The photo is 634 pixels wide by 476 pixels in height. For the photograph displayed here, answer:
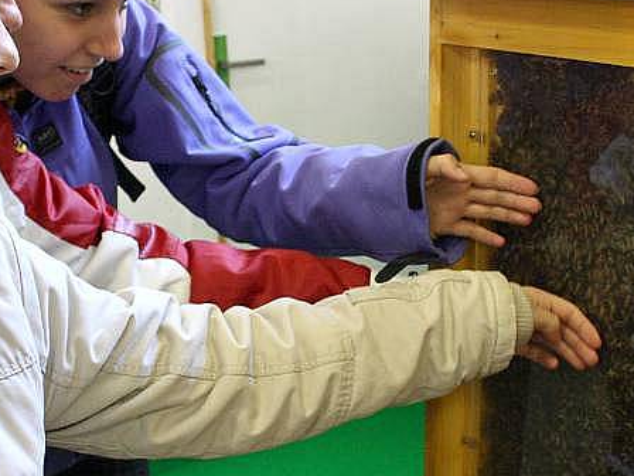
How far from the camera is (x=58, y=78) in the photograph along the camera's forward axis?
1125 mm

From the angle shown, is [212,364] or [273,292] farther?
[273,292]

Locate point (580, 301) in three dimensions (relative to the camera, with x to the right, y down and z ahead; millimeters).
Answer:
(265, 64, 1007)

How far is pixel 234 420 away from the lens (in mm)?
984

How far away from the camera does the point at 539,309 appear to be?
40.2 inches

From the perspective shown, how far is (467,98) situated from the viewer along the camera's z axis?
108cm

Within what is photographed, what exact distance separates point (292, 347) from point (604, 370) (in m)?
0.31

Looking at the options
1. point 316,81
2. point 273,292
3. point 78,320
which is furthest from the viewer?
point 316,81

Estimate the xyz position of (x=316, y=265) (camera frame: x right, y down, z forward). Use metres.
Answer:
(0.00, 0.03, 1.21)

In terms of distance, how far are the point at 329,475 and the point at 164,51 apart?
163 centimetres

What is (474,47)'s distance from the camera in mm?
1020

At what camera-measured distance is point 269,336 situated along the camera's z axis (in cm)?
100

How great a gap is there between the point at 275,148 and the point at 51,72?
0.34m

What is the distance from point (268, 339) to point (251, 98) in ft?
6.76

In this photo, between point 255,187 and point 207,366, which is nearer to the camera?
point 207,366

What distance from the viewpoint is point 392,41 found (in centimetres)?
312

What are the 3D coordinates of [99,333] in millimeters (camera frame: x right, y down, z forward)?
(-205, 90, 933)

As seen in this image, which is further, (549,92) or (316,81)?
(316,81)

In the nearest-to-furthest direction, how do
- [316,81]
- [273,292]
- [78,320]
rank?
[78,320] → [273,292] → [316,81]

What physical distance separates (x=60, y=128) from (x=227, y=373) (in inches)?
16.9

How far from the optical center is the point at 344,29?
10.0ft

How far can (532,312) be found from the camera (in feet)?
3.34

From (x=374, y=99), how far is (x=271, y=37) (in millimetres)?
403
